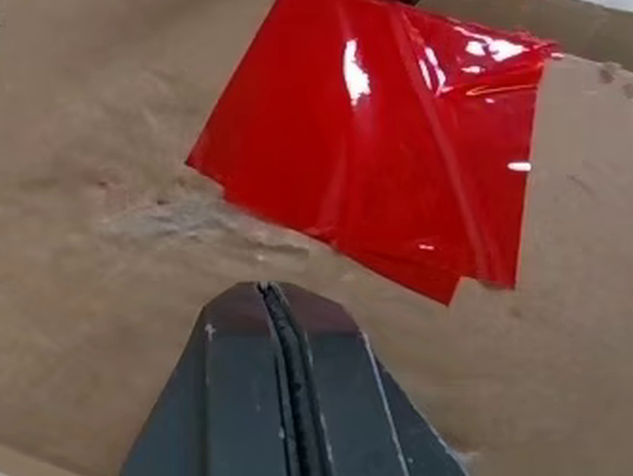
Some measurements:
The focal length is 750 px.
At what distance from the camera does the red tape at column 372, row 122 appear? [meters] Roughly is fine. 0.11 m
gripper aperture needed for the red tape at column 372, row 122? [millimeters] 48 mm
